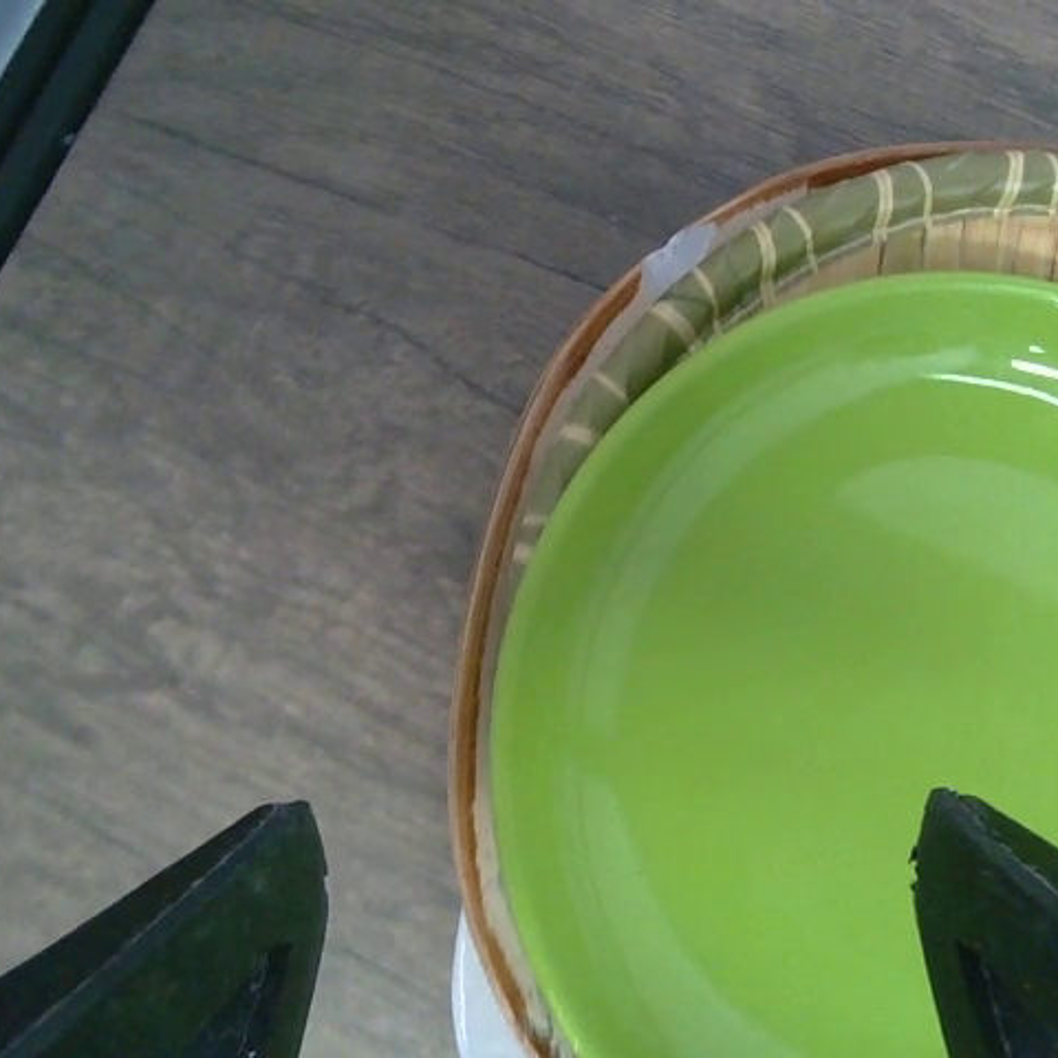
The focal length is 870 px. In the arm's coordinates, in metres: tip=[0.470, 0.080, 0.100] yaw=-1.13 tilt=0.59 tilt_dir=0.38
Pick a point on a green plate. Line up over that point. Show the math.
Green plate: at (893, 664)
Going straight down, the gripper lands at: (610, 799)
Offset right in the image ≈ 0.048 m
Offset up in the image ≈ 0.020 m
Image right, in the arm's axes = (cos(yaw), sin(yaw)) = (cos(-1.13), sin(-1.13)) = (0.427, -0.904)
Image up, in the arm's axes = (-sin(yaw), cos(yaw)) = (0.904, 0.427)
Move = offset right * image right + offset up * image up = 0.048 * (0.427, -0.904) + 0.020 * (0.904, 0.427) = (0.039, -0.035) m
Goal = tip + move = (0.470, 0.080) + (0.039, -0.035) = (0.509, 0.045) m
Length of the move = sqrt(0.039^2 + (-0.035)^2) = 0.052 m
Lined up already (within 0.02 m)? 0.052 >= 0.02, so no
